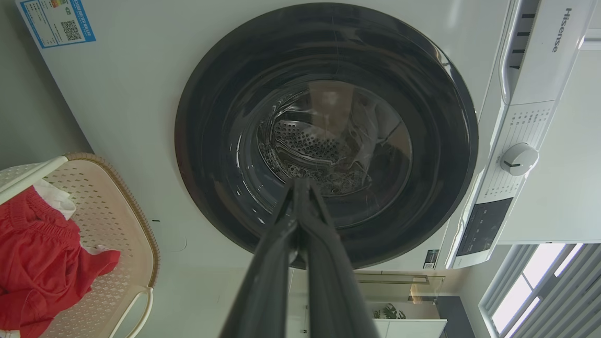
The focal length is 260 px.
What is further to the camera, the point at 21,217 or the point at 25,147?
the point at 25,147

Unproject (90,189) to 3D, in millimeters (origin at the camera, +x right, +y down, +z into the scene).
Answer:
(-342, 33, 394)

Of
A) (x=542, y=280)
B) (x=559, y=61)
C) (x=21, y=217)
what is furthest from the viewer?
(x=542, y=280)

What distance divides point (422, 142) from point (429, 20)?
16.8 centimetres

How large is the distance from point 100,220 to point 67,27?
319mm

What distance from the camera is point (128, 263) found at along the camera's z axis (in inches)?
18.28

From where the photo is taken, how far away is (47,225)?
34.9 cm

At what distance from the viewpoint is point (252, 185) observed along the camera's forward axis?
50.1 centimetres

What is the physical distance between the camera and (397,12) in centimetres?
32.6

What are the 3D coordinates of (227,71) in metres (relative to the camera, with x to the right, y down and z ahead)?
(-0.105, -0.140, 0.363)

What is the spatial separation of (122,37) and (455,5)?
1.546ft

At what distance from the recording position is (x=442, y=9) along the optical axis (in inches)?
12.62

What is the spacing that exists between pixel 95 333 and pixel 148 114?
0.373 metres

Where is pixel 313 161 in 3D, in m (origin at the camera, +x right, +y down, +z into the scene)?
(0.027, -0.015, 0.500)

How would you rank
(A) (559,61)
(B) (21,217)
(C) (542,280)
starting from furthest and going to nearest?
1. (C) (542,280)
2. (A) (559,61)
3. (B) (21,217)

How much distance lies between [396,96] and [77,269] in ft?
1.918

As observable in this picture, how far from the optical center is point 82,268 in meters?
0.417

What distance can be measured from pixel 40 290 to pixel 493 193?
0.794m

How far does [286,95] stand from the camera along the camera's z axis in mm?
406

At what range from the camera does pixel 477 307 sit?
295.4 centimetres

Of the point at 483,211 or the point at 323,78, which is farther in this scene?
the point at 483,211

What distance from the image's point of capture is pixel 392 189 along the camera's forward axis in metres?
0.463
